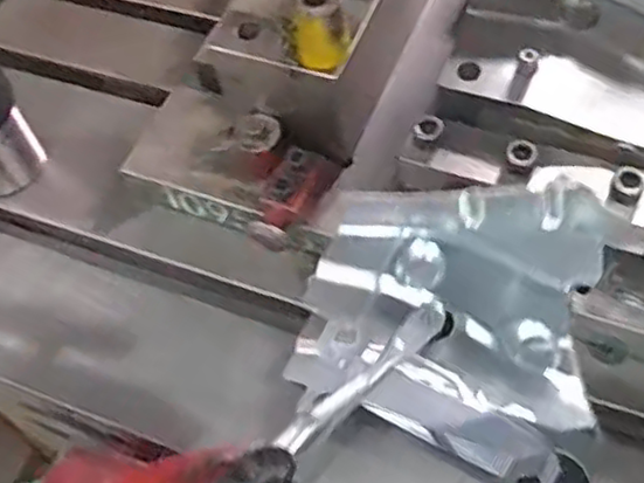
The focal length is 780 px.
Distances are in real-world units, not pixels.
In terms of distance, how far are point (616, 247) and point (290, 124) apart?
0.28m

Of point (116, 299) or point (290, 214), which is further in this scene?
point (116, 299)

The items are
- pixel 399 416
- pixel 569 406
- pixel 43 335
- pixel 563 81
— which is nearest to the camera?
pixel 569 406

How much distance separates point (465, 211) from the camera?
1.725 feet

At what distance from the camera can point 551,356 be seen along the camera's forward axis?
1.651 ft

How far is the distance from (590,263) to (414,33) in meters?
0.32

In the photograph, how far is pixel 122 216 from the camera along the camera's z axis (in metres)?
0.72

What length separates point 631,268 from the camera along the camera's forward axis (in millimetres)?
572

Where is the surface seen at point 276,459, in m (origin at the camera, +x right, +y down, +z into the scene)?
(-0.025, 0.121, 0.450)

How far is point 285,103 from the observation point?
0.65 meters

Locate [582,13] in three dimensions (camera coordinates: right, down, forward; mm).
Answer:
(214, -187, 621)

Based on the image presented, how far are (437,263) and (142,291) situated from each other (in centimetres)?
28.4

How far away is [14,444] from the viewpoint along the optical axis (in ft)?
3.42

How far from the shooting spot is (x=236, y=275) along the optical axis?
0.69 meters

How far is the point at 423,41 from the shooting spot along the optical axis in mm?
743

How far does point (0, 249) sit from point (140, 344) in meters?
0.16

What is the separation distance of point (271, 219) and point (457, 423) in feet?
0.69

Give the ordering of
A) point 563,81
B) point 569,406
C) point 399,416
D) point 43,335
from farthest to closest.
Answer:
1. point 43,335
2. point 563,81
3. point 399,416
4. point 569,406

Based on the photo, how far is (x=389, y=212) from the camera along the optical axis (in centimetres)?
56.1

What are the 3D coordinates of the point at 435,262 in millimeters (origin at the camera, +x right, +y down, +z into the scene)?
(78, 14, 533)

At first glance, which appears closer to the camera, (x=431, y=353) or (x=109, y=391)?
(x=431, y=353)

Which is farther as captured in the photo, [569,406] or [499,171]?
[499,171]

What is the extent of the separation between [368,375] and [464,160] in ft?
0.70
